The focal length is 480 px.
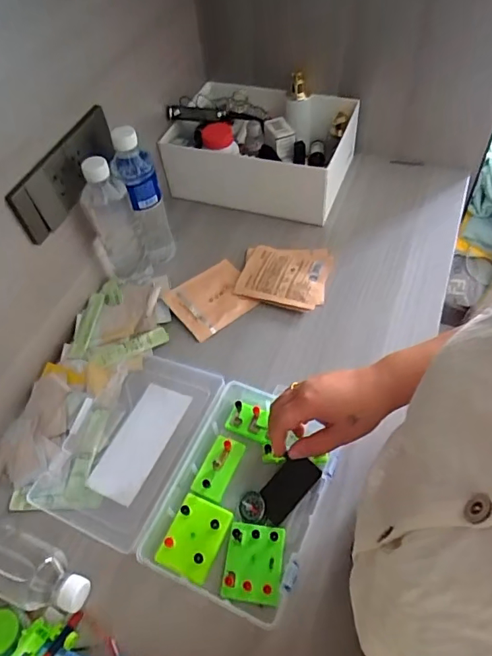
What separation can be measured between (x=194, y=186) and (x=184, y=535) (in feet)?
1.87

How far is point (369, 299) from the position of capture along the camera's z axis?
0.71 metres

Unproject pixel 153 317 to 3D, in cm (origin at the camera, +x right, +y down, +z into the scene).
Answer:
(-13.8, -1.5, 71.3)

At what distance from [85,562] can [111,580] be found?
0.04 m

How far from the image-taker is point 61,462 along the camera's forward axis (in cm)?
59.1

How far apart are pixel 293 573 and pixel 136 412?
274 millimetres

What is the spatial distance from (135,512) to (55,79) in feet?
1.63

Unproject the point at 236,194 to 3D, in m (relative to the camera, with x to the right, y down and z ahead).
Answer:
(-0.016, -0.230, 0.824)

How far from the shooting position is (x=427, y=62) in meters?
0.85

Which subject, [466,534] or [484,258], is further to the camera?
[484,258]

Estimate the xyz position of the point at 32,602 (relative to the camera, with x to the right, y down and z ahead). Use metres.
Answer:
(-0.213, 0.275, 0.479)

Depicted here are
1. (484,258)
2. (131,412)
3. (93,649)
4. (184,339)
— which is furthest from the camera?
(484,258)

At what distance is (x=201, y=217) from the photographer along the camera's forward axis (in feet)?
2.86

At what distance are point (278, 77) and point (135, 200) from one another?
0.70 metres

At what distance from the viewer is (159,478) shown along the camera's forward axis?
0.56 metres

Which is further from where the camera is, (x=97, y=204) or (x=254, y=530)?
(x=97, y=204)

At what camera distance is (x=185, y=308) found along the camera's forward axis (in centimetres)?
72.1

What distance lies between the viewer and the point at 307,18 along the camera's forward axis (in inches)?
41.17

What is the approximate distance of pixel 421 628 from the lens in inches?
9.29

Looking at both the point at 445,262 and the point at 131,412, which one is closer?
the point at 131,412

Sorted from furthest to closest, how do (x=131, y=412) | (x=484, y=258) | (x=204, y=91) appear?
(x=484, y=258), (x=204, y=91), (x=131, y=412)

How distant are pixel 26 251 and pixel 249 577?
1.506ft

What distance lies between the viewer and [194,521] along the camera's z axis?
53.3 centimetres
